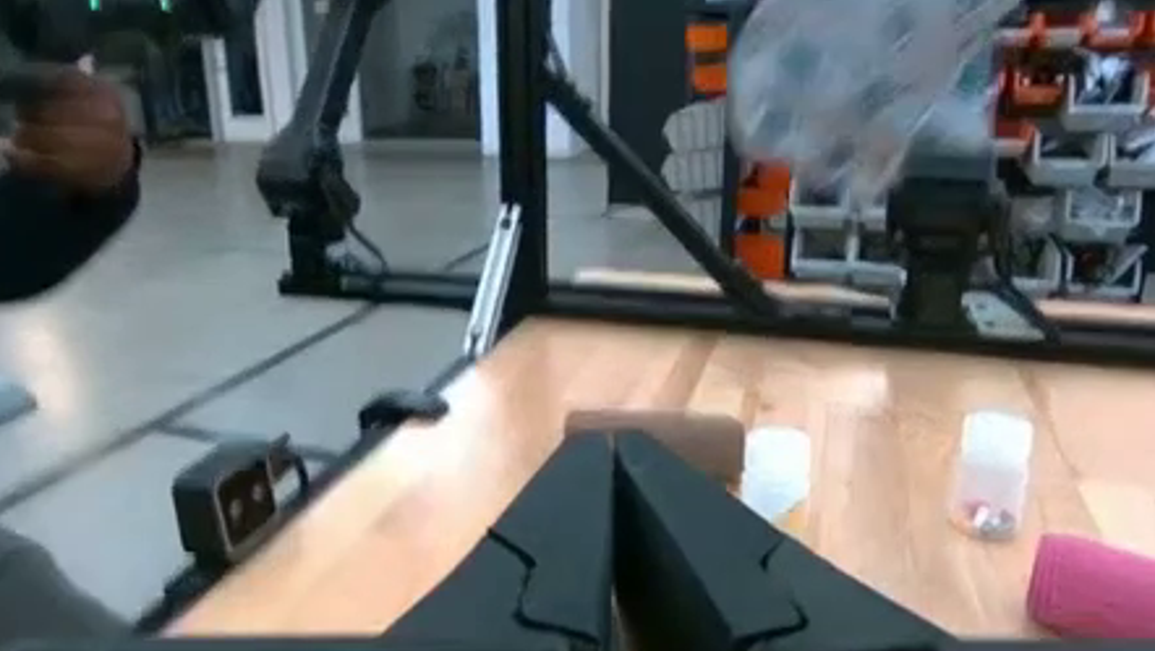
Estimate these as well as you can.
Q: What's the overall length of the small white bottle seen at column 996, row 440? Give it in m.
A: ~0.068m
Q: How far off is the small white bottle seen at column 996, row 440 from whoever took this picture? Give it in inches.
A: ~17.3in
